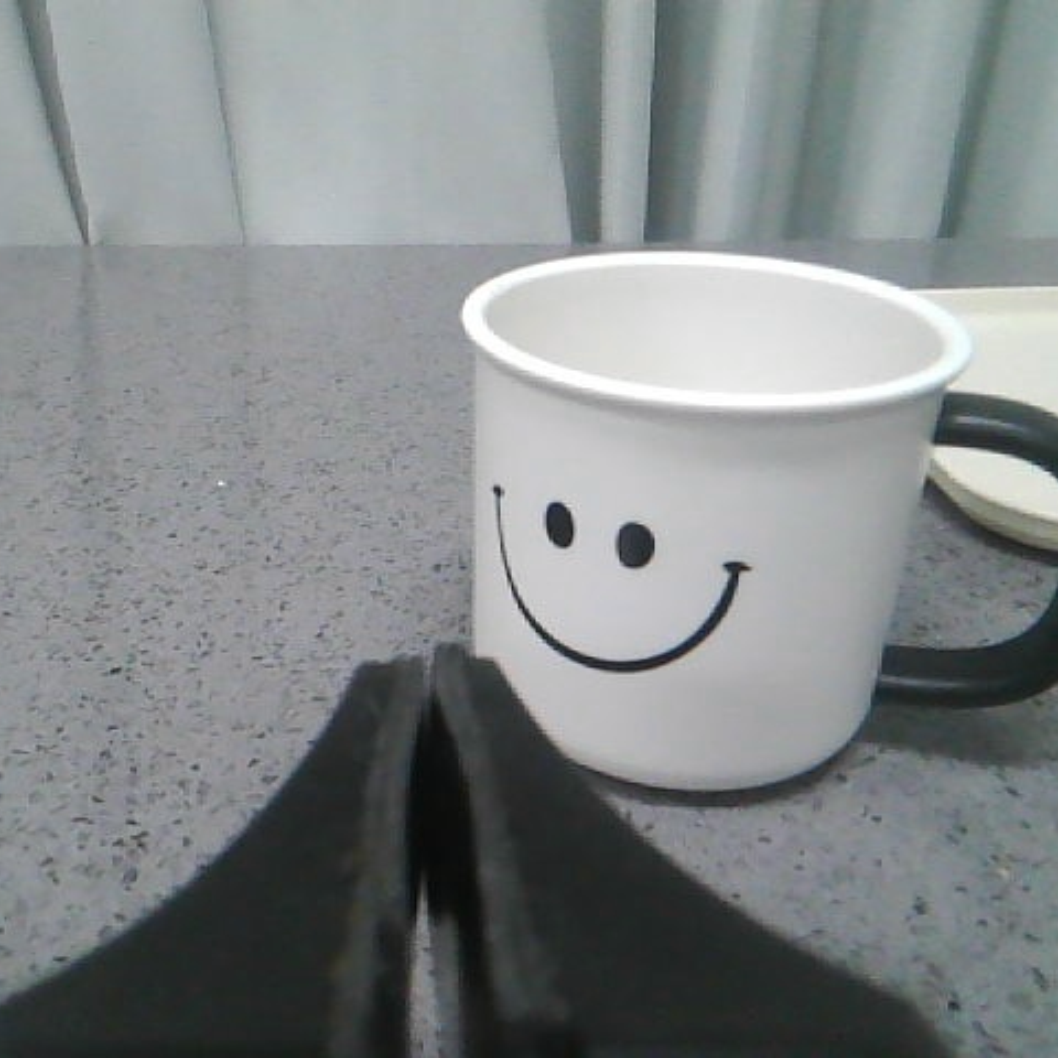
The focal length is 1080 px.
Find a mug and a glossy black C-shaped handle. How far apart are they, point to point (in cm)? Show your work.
Mug: pixel (710, 428), depth ≈ 17.2 cm
Glossy black C-shaped handle: pixel (1012, 671), depth ≈ 20.9 cm
Gap across the image ≈ 8.1 cm
Depth gap = 20.9 - 17.2 = 3.7 cm
Straight-line distance = √(gap across the image² + depth gap²) = √(8.1² + 3.7²) = 8.9 cm
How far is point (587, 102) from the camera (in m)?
0.610
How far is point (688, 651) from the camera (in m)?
0.195
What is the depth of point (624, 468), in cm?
18.2
